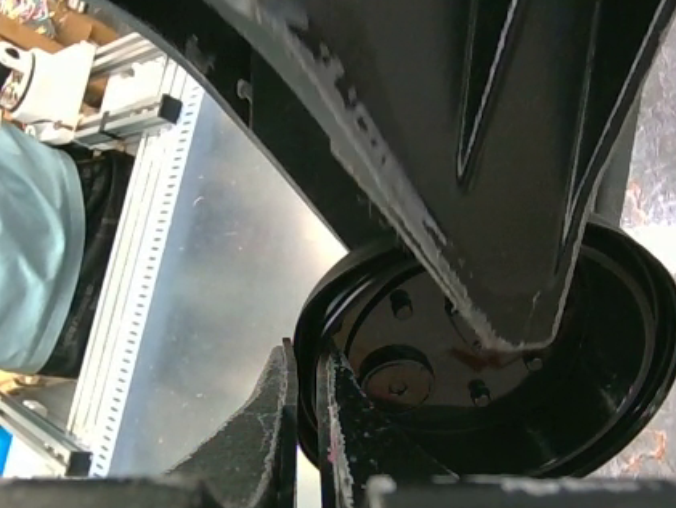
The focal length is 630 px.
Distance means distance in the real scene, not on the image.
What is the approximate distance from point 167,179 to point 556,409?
0.638 m

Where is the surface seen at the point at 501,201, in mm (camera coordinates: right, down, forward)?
(26, -8, 99)

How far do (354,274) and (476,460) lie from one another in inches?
2.62

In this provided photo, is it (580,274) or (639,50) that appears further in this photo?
(580,274)

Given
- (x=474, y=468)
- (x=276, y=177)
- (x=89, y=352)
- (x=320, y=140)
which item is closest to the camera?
(x=320, y=140)

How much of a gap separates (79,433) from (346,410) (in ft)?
2.382

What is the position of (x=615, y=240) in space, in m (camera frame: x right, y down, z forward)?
(0.058, -0.003, 0.133)

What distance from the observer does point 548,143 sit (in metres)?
0.100

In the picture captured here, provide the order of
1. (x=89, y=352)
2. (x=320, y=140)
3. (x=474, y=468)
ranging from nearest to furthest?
1. (x=320, y=140)
2. (x=474, y=468)
3. (x=89, y=352)

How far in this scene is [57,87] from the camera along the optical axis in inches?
36.23

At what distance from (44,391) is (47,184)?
0.325 meters

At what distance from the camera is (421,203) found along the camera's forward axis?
3.67 inches

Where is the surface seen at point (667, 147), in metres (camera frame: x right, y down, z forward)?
(0.186, -0.060, 0.362)

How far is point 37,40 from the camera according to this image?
106.89 inches

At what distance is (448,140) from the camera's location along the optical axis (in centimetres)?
9.2

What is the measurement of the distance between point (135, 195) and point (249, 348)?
0.323 m

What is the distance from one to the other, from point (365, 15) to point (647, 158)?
339 millimetres

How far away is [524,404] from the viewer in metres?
0.168

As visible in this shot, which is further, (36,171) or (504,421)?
(36,171)

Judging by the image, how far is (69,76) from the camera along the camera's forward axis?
3.033ft

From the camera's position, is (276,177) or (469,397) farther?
(276,177)

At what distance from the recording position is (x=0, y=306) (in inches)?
34.17

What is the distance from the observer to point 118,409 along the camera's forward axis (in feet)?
2.236
